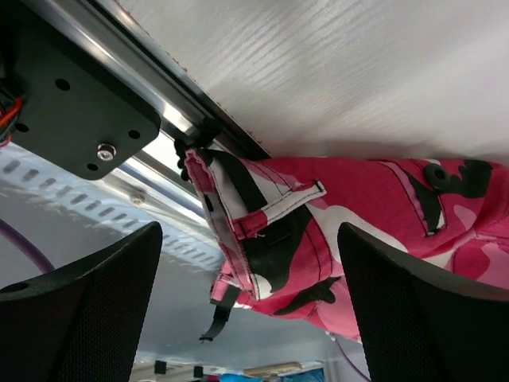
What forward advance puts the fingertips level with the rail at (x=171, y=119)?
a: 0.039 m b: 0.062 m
b
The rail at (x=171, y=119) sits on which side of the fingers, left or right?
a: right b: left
b
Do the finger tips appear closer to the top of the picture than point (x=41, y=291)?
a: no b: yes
b
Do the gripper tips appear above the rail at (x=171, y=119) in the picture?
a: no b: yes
a
